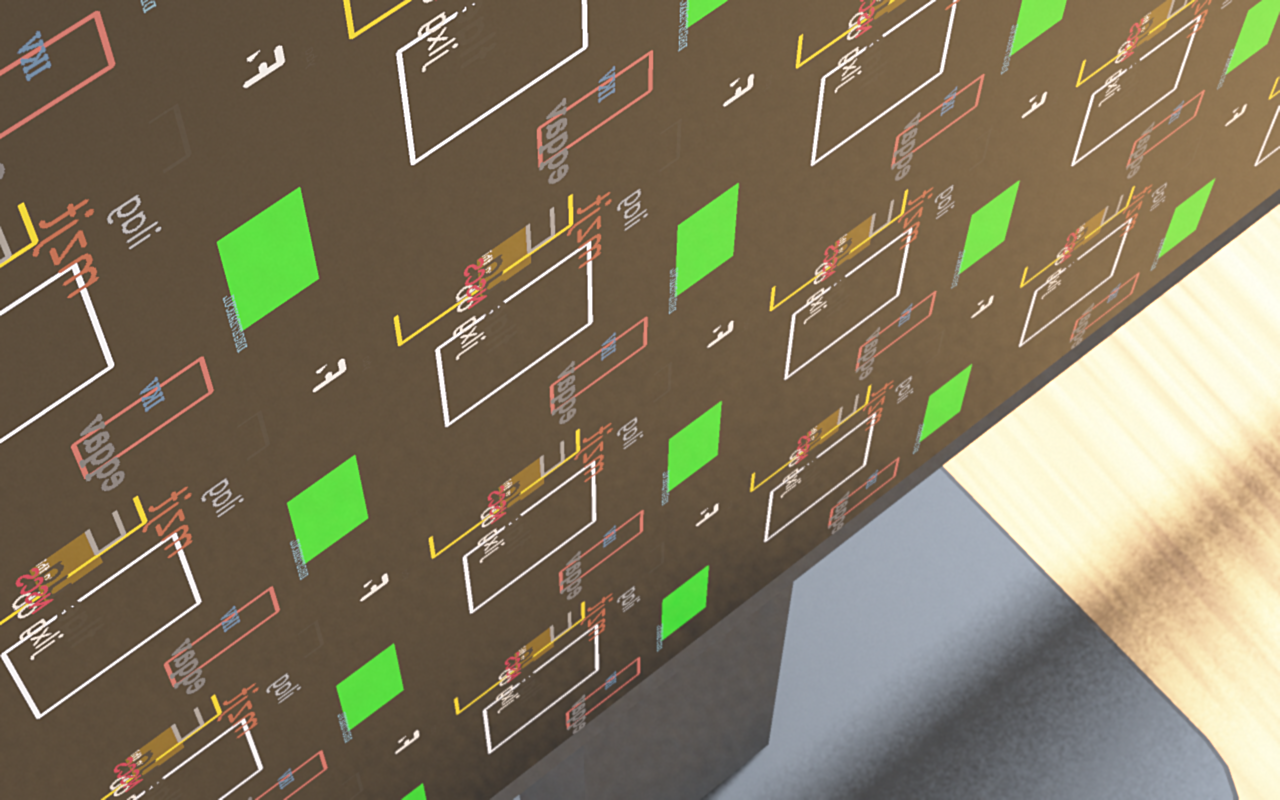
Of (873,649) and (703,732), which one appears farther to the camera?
(873,649)

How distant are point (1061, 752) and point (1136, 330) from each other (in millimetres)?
124

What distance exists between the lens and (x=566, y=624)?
416mm

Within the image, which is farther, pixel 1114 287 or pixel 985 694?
pixel 985 694

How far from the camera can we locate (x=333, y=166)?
0.862ft

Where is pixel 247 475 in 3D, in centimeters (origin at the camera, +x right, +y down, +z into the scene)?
(-4.6, 0.9, 30.0)

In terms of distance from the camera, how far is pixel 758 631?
0.535 meters

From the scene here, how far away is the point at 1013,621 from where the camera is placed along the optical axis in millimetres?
627

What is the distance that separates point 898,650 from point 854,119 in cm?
29.7

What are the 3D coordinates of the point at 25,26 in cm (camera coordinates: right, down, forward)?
(-5.1, -3.1, 21.3)

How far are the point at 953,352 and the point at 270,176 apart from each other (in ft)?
0.705

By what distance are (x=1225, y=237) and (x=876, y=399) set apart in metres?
0.115

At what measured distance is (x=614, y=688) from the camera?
0.459 meters

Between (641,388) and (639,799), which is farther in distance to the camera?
(639,799)

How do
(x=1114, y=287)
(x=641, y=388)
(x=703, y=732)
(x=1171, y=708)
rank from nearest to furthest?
(x=641, y=388) → (x=1114, y=287) → (x=703, y=732) → (x=1171, y=708)

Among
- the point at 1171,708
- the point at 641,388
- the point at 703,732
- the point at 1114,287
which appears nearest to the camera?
the point at 641,388

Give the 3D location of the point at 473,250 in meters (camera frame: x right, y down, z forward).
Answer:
(-0.019, -0.017, 0.297)

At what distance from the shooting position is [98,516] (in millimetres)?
283

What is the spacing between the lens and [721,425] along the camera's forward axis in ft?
1.303

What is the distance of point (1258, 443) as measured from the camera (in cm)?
66.1

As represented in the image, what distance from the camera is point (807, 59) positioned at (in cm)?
32.1

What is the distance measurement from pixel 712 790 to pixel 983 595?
8.3 centimetres

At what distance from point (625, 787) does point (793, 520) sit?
0.117m
